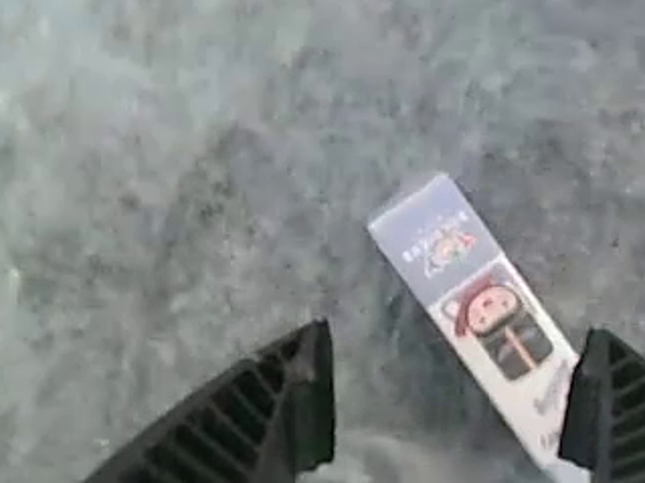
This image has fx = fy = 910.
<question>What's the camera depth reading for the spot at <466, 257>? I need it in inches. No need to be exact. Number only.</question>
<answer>6</answer>
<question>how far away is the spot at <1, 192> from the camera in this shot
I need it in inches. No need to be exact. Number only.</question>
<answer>7</answer>
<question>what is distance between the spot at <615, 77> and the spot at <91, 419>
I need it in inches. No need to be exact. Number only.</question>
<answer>5</answer>
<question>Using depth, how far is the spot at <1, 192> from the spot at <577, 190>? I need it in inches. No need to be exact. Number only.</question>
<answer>4</answer>
